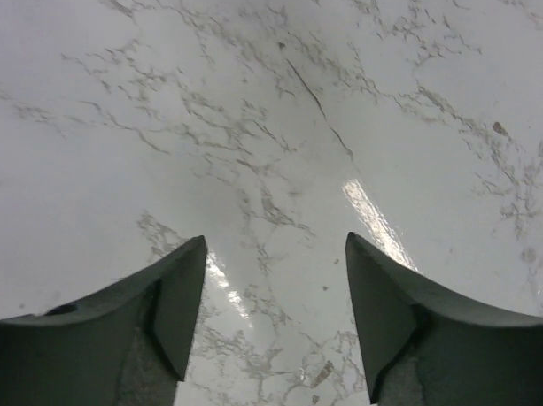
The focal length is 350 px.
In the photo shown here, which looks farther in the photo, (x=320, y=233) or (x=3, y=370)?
(x=320, y=233)

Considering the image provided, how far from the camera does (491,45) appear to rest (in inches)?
10.22

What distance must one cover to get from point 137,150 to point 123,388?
20.1 cm

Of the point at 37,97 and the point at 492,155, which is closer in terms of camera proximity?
the point at 37,97

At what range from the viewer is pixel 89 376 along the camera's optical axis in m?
0.06

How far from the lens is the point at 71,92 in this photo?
24.5cm

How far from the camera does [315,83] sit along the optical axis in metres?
0.25

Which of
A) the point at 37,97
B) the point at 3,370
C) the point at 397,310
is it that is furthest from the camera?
the point at 37,97

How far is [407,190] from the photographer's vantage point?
26.6 cm

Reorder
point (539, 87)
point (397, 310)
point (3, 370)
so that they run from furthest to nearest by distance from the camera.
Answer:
point (539, 87) → point (397, 310) → point (3, 370)

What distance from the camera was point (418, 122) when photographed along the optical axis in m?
0.26

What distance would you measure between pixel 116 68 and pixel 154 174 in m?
0.08

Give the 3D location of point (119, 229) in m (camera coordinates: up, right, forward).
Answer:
(-0.019, -0.111, 0.255)

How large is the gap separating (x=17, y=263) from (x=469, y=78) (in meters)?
0.36

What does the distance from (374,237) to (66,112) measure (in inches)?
9.57

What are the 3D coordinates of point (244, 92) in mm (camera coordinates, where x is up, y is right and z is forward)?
(80, -19, 252)

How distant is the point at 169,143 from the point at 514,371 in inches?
9.42

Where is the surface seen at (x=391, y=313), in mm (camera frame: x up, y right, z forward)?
(-31, 34, 96)

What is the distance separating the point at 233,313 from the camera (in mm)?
267

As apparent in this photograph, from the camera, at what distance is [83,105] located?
24.6cm

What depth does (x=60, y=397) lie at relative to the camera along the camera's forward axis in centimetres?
6.0

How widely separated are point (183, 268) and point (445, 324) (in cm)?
8.4
